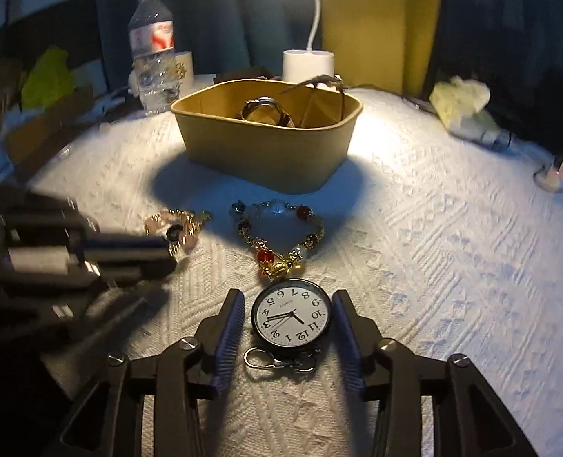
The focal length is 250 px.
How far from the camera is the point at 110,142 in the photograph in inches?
11.13

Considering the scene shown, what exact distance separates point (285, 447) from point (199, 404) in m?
0.042

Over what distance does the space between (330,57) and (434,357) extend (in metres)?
0.451

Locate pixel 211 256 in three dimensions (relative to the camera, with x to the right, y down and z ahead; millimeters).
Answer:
(-43, 17, 149)

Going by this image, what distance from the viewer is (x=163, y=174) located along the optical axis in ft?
0.703

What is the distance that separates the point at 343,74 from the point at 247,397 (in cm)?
52.3

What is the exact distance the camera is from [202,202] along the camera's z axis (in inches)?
7.27

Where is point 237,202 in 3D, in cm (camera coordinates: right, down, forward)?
(-3.1, -1.9, 17.4)

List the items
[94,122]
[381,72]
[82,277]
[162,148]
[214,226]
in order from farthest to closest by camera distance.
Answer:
[381,72] > [94,122] > [162,148] > [214,226] > [82,277]

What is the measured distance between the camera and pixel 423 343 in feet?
0.341

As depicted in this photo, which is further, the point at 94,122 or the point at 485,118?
the point at 94,122

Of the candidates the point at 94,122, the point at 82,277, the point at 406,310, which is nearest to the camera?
the point at 82,277

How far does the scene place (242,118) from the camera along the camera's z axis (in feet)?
0.690

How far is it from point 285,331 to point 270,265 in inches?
1.51

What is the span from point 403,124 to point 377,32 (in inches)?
8.20

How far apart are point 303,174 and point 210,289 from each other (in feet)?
0.328

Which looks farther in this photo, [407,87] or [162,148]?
[407,87]

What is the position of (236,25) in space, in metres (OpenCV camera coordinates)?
(-0.099, -0.439, 0.403)

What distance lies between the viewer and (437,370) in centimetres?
6.0

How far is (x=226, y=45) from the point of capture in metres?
0.455

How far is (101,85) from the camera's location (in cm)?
53.3

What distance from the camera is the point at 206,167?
21.9cm

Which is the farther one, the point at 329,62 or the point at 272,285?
the point at 329,62
